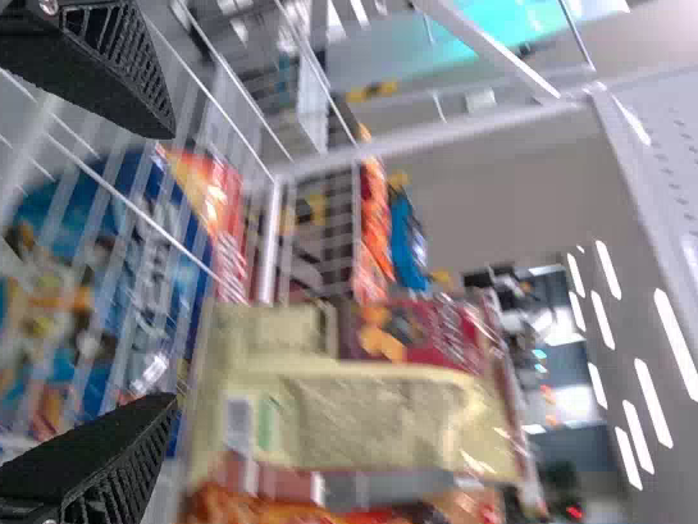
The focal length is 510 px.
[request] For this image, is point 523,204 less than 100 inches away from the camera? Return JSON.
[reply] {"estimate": true}
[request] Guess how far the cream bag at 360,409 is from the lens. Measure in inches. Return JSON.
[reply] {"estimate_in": 13.3}
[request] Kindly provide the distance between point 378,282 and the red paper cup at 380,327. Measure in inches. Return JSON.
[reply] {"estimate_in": null}
